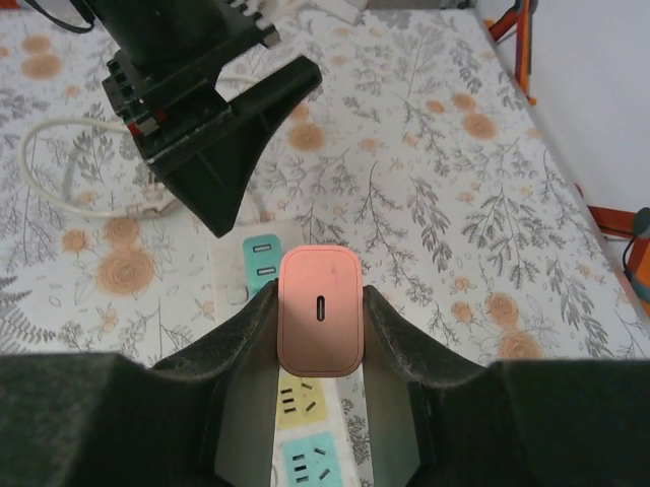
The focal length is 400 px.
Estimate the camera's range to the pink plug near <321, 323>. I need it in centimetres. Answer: approximately 12.7 cm
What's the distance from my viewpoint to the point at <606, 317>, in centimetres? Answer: approximately 36.0 cm
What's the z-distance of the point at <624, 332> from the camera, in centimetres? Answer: approximately 35.4 cm
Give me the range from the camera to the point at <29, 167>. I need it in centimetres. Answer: approximately 37.6 cm
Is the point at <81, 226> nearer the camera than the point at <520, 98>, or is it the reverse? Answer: the point at <81, 226>
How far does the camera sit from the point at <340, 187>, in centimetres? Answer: approximately 40.1 cm
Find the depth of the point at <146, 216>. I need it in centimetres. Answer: approximately 35.8 cm
